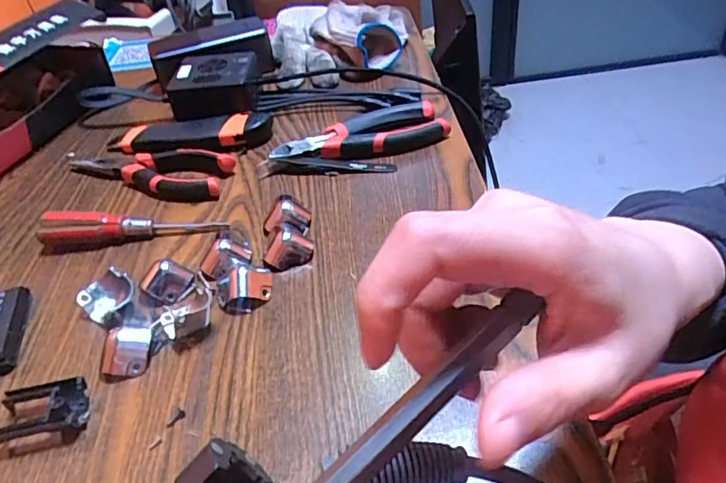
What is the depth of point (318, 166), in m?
0.460
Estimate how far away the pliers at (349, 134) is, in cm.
49.0
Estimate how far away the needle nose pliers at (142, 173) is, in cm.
47.3
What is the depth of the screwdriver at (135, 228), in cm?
41.8
